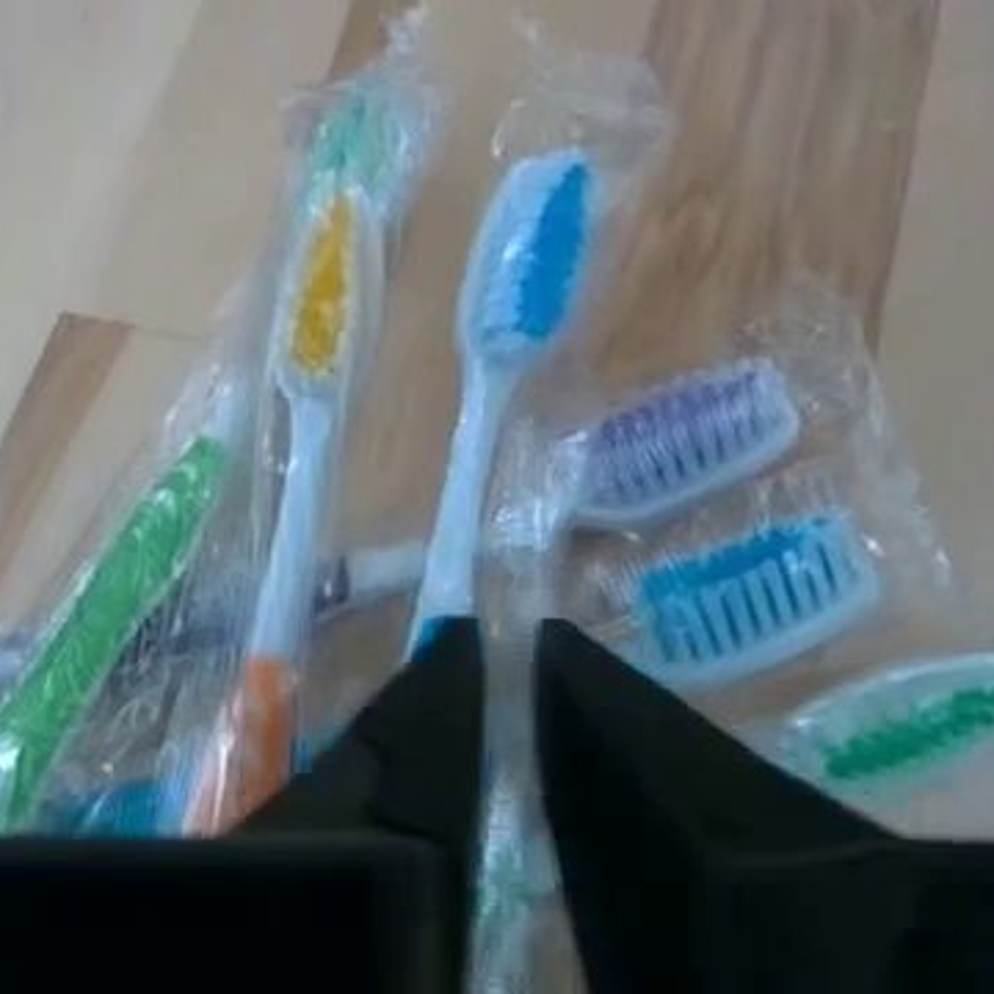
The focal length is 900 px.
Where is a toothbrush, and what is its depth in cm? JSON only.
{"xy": [528, 249], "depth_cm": 12.2}
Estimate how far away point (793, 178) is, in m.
0.142
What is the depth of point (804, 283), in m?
0.136
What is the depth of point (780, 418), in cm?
11.7
